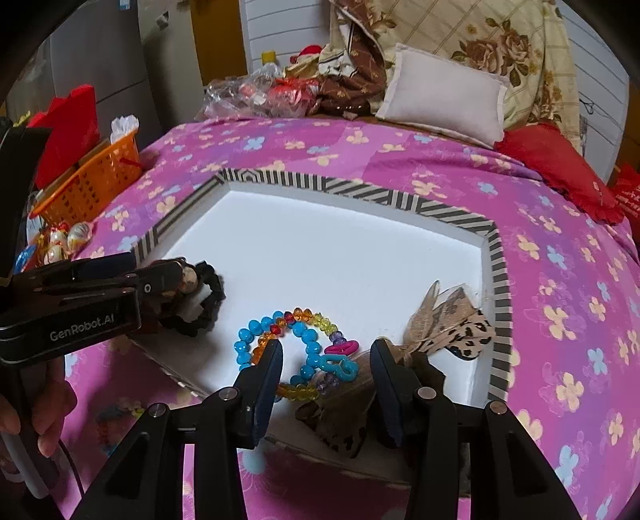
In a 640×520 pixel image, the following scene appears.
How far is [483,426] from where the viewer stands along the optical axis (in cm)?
5.6

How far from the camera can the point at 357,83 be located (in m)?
0.580

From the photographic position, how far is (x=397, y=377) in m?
0.082

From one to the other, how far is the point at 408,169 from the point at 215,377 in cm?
35.4

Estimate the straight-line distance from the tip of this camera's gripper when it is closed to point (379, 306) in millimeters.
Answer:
72

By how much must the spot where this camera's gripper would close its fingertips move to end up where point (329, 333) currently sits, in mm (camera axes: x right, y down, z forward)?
(4, -3, 36)

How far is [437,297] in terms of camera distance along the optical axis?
15.1cm

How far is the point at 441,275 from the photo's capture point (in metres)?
0.199

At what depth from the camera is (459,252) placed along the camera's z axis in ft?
0.700

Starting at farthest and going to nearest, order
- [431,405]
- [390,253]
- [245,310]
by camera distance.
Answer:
[390,253], [245,310], [431,405]

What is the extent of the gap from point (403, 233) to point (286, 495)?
0.783ft

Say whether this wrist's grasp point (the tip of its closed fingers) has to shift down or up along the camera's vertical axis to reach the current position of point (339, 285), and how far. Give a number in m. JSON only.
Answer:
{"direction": "up", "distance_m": 0.035}

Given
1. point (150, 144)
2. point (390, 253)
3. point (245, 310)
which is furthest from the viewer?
point (150, 144)

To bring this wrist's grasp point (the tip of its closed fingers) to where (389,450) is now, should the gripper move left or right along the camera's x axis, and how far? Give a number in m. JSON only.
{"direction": "right", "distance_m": 0.039}

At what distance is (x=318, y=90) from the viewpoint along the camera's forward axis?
0.640 metres

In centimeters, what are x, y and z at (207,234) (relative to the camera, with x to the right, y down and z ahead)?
(-12.8, -5.5, 25.1)

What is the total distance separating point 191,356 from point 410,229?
0.753 feet

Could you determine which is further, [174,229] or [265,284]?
[174,229]

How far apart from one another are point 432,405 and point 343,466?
87mm

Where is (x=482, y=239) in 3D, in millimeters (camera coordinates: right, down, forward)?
(161, -45, 208)

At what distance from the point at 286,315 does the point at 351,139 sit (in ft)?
1.260

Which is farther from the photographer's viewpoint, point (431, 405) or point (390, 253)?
point (390, 253)

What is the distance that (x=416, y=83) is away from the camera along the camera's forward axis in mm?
547

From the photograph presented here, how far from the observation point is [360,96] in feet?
1.942

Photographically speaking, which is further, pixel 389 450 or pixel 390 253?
pixel 390 253

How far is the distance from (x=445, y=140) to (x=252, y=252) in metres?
0.465

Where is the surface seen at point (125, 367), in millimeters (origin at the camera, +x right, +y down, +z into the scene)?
(-174, 73, 158)
